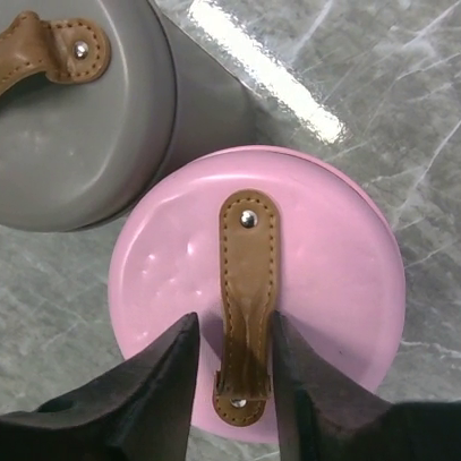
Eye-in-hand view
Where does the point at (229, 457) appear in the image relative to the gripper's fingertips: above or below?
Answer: The point at (229, 457) appears below the gripper's fingertips in the image.
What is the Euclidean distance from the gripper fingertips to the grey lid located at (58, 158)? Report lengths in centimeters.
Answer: The fingertips are 8.6 centimeters from the grey lid located at (58, 158).
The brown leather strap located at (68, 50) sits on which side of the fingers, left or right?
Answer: From what I can see, left.
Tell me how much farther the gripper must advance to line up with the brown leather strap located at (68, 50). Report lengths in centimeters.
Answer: 6.5 centimeters from the fingertips.
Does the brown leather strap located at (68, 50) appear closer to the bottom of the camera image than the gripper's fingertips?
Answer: No.
